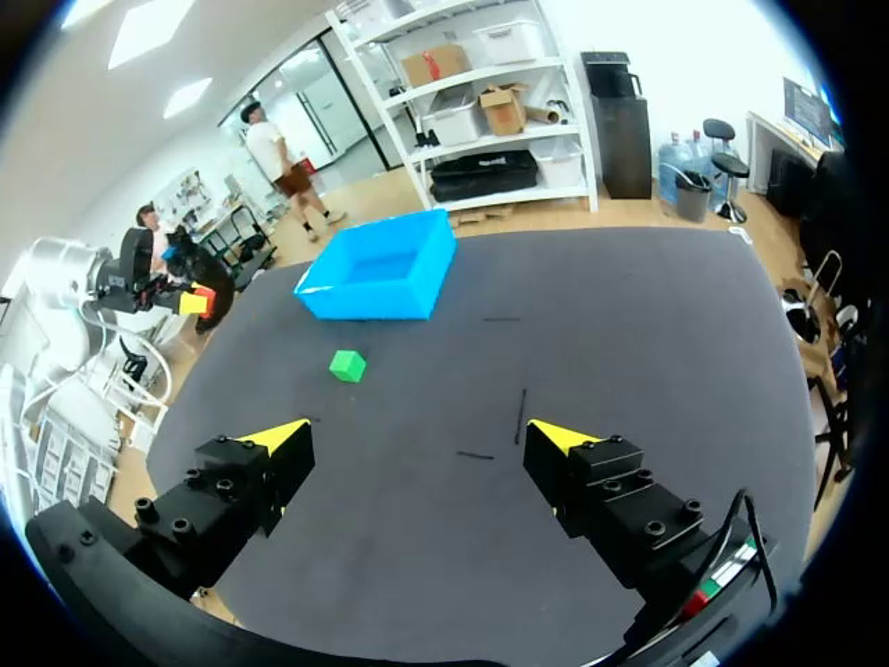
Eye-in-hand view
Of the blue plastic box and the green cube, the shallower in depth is the green cube.
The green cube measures 4.6 centimeters across.
